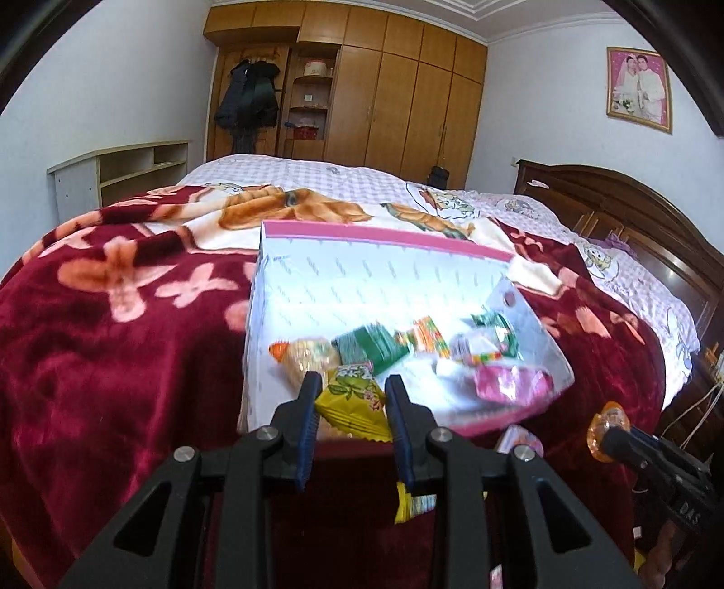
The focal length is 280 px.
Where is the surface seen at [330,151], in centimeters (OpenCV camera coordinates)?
(-19.1, -158.4, 245.3)

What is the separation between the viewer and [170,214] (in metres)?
0.362

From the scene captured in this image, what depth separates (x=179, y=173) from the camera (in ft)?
5.300

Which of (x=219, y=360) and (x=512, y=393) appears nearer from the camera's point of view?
(x=512, y=393)

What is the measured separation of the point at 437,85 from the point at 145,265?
315.2 cm

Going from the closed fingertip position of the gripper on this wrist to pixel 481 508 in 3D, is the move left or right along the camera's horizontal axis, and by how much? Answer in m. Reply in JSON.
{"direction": "right", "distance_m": 0.032}

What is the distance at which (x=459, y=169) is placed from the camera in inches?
104.60

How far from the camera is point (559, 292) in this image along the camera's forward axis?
459mm

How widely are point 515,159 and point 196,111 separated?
3.211 meters

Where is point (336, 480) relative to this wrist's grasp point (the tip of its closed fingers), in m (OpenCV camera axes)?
(-0.009, 0.080, 0.031)

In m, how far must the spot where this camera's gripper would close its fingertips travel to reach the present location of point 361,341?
0.069

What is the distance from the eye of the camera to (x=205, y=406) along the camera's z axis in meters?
0.172

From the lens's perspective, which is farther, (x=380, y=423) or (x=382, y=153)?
(x=382, y=153)

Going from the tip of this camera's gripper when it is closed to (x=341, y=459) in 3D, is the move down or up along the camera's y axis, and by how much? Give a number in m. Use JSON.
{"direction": "down", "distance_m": 0.067}

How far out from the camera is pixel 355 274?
0.899 ft

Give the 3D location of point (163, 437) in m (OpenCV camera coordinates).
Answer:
(-0.124, 0.085, 0.139)

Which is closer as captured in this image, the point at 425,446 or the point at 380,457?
the point at 425,446

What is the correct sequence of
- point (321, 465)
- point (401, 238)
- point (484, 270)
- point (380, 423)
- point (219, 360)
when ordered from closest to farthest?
point (380, 423) < point (321, 465) < point (219, 360) < point (401, 238) < point (484, 270)

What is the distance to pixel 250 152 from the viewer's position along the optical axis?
2.677 meters

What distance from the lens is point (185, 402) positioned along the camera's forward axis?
6.51 inches

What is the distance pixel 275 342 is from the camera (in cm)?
23.6

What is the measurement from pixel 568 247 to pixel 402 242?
80.4cm

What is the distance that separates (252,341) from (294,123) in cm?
323.2

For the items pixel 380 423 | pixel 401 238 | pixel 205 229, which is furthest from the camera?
pixel 205 229

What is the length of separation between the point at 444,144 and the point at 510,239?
2476mm

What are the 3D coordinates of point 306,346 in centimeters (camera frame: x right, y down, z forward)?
(-3.3, 2.8, 21.1)

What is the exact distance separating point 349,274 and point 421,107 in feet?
9.652
